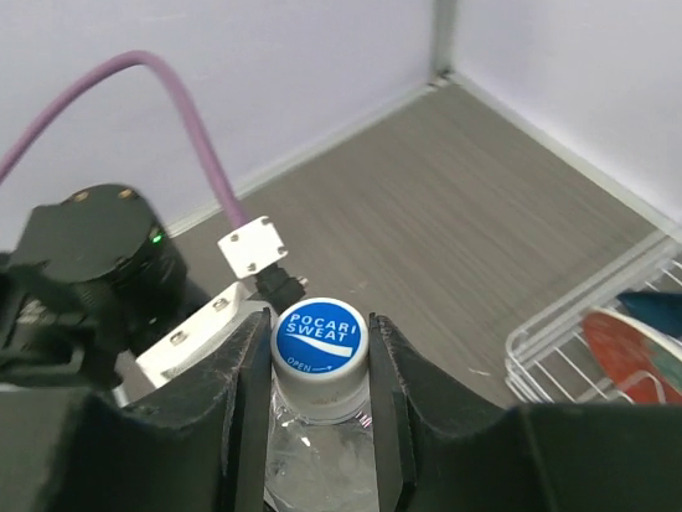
range to the blue-topped cap at pixel (x=319, y=332) (inches): 5
range to the spot at (x=416, y=114) (inches): 33
range to the spot at (x=78, y=502) (inches): 1
range to the spot at (x=568, y=9) (inches): 25
